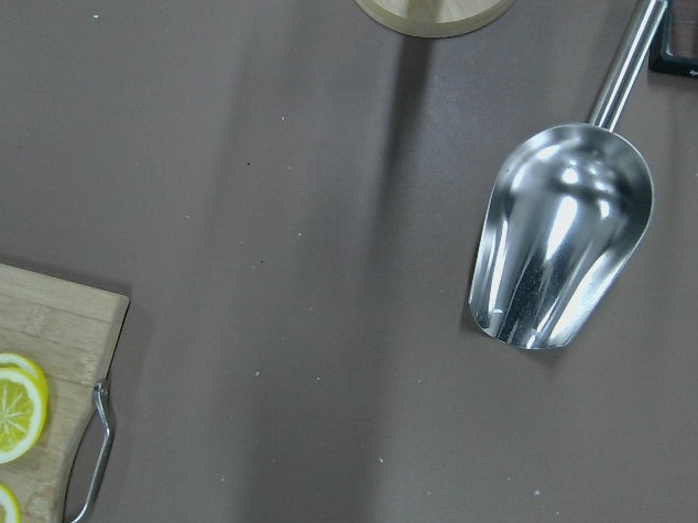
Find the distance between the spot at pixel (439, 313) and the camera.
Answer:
Approximately 35.6 centimetres.
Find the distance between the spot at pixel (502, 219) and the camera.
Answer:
Approximately 33.2 centimetres.
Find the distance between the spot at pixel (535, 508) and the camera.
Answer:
Approximately 33.1 centimetres.
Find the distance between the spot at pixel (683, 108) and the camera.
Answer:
Approximately 36.8 centimetres.
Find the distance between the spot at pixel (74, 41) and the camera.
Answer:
Approximately 41.3 centimetres.
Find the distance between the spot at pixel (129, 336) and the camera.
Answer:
Approximately 36.9 centimetres.
